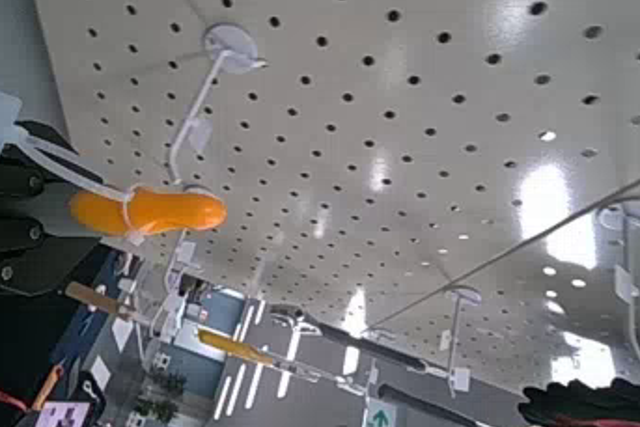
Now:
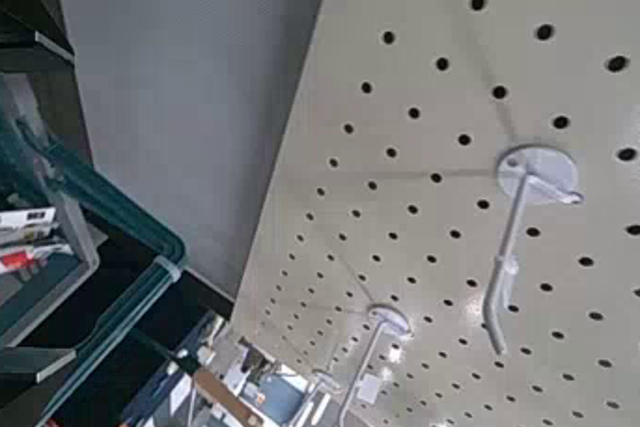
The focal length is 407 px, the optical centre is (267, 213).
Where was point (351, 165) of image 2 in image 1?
[111, 66]
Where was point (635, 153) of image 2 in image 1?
[278, 20]
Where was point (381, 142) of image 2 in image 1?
[121, 41]
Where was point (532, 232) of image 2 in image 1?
[252, 96]
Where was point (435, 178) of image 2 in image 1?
[172, 65]
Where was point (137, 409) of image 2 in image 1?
[68, 349]
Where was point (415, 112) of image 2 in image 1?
[131, 9]
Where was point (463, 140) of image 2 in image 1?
[175, 28]
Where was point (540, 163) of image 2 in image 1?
[227, 38]
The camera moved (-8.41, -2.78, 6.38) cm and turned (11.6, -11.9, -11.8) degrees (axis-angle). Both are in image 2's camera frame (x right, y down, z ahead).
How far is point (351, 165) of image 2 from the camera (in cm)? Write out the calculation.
Match in image 1: (111, 66)
Lens distortion: small
With the camera's turn undone = (111, 66) rotated by (-11.6, 11.9, 11.8) degrees = (229, 141)
Shift in x = 229 - 351 = -122 px
Pixels from centre = 229 - 267 = -38 px
Depth = (focal length · move right - pixels from centre · move ahead) / shift = (407 · (-8.41) - (-38) · 6.38) / (-122) = (-3422.87 - (-242.44)) / (-122) = -3180.43 / (-122) = 26.1 cm
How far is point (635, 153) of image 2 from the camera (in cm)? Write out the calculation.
Match in image 1: (278, 20)
Lens distortion: small
With the camera's turn undone = (278, 20) rotated by (-11.6, 11.9, 11.8) degrees = (390, 123)
Shift in x = 390 - 635 = -245 px
Pixels from centre = 390 - 267 = 123 px
Depth = (focal length · move right - pixels from centre · move ahead) / shift = (407 · (-8.41) - 123 · 6.38) / (-245) = (-3422.87 - 784.74) / (-245) = -4207.61 / (-245) = 17.2 cm
